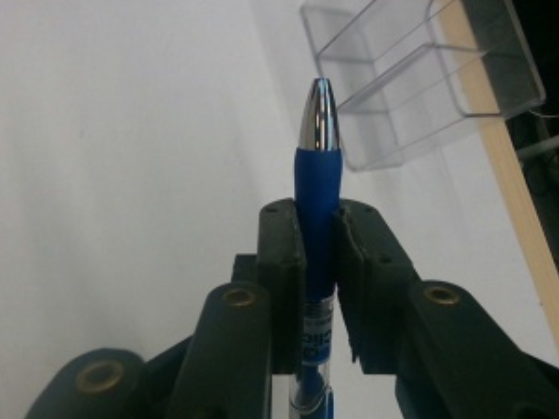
Please report the distance between the lens and the blue pen. If it isn't there, say can't see it.
=> 3.7 in
